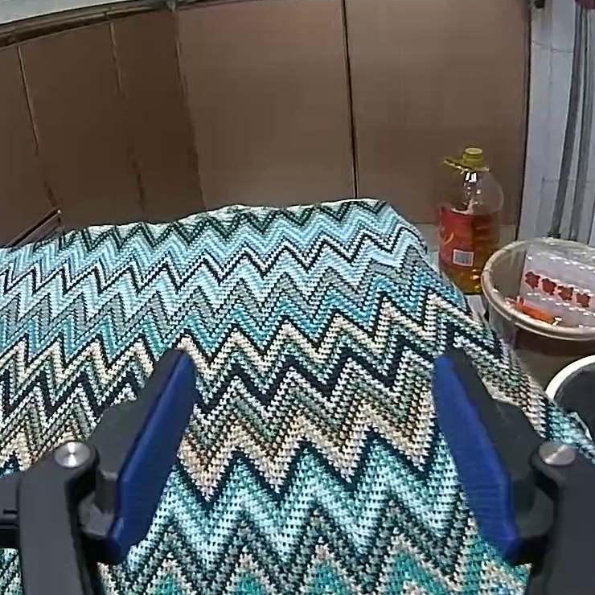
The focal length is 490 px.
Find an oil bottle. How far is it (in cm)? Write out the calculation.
Pixel: (471, 203)
Edge pixels: (438, 217), (498, 223)
Size in the image = √((498 − 438)² + (223 − 217)²) = 60 px
Actual size ≈ 14.7 cm
Depth = focal length × actual size ÷ size in the image = 490 × 14.7 ÷ 60 = 120.0 cm
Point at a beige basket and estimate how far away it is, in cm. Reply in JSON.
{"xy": [547, 347], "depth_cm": 65.6}
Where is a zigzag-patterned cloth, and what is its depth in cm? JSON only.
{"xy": [314, 576], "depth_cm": 20.7}
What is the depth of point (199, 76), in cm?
125.2
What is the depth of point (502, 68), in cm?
110.0
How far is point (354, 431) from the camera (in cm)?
29.8
